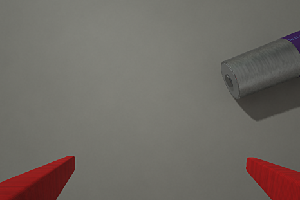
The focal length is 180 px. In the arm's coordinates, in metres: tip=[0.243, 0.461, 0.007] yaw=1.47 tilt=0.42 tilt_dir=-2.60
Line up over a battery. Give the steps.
Battery: pixel (274, 63)
Spot straight below the gripper: (171, 156)
Gap right in the picture ≈ 0.076 m
Gap up in the picture ≈ 0.066 m
Picture right, in the arm's axes = (cos(yaw), sin(yaw)) = (cos(1.47), sin(1.47)) = (0.101, 0.995)
Picture up, in the arm's axes = (-sin(yaw), cos(yaw)) = (-0.995, 0.101)
Move = gap right × picture right + gap up × picture up = 0.076 × (0.101, 0.995) + 0.066 × (-0.995, 0.101) = (-0.058, 0.082) m
New position = tip + move = (0.243, 0.461) + (-0.058, 0.082) = (0.185, 0.543) m
Length of the move = √((-0.058)² + 0.082²) = 0.100 m
Already lined up (within 0.02 m)? 0.100 ≥ 0.02, so no
